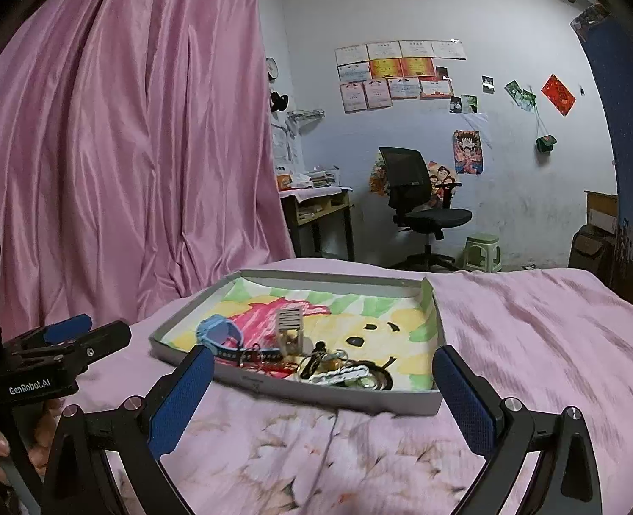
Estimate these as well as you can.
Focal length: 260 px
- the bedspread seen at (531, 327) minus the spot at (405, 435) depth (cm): 10.1
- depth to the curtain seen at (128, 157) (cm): 55.1
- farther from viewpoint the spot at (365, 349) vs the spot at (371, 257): spot at (371, 257)
